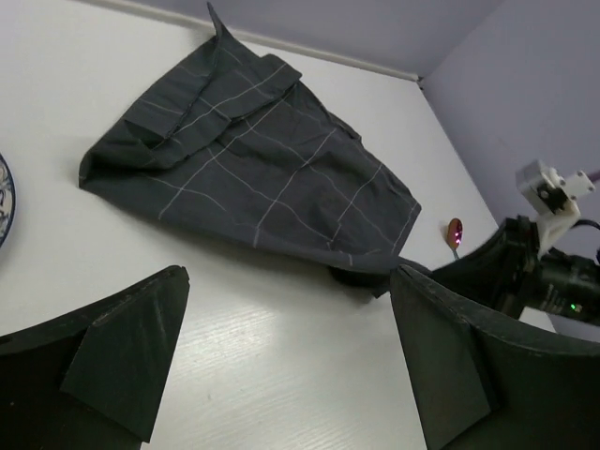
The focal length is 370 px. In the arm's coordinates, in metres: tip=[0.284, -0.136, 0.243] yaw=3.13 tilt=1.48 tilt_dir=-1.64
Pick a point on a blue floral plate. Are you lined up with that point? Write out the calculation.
Blue floral plate: pixel (7, 185)
Where the gripper would land if lowered vertically: (163, 376)
Error right in the image ~ -0.162 m
Error up in the image ~ 0.134 m
Image right, in the arm's axes = (cos(yaw), sin(yaw)) = (cos(3.13), sin(3.13)) = (-1.000, 0.012)
Image up, in the arm's axes = (-sin(yaw), cos(yaw)) = (-0.012, -1.000)
Move = error right * image right + error up * image up = -0.162 * (-1.000, 0.012) + 0.134 * (-0.012, -1.000) = (0.160, -0.136) m
New position = tip + move = (0.284, -0.136) + (0.160, -0.136) = (0.444, -0.272) m
Length of the move = sqrt(0.160**2 + (-0.136)**2) = 0.210 m
Lined up (within 0.02 m)? 0.210 >= 0.02, so no
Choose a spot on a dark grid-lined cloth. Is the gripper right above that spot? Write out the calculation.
Dark grid-lined cloth: pixel (228, 150)
Where the gripper would land if lowered vertically: (163, 376)
Error right in the image ~ 0.024 m
Error up in the image ~ 0.270 m
Image right, in the arm's axes = (cos(yaw), sin(yaw)) = (cos(3.13), sin(3.13)) = (-1.000, 0.012)
Image up, in the arm's axes = (-sin(yaw), cos(yaw)) = (-0.012, -1.000)
Move = error right * image right + error up * image up = 0.024 * (-1.000, 0.012) + 0.270 * (-0.012, -1.000) = (-0.027, -0.270) m
New position = tip + move = (0.284, -0.136) + (-0.027, -0.270) = (0.257, -0.406) m
Length of the move = sqrt((-0.027)**2 + (-0.270)**2) = 0.271 m
Lined up (within 0.02 m)? 0.271 >= 0.02, so no
